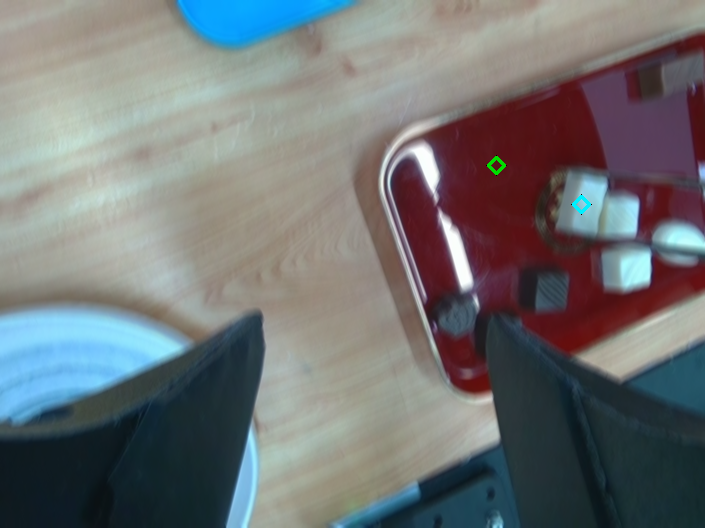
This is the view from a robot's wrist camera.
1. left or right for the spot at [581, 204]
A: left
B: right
B
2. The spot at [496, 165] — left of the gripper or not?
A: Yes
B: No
B
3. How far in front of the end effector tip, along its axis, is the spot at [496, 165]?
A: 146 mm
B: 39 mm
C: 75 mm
A
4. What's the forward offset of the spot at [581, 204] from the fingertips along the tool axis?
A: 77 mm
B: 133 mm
B
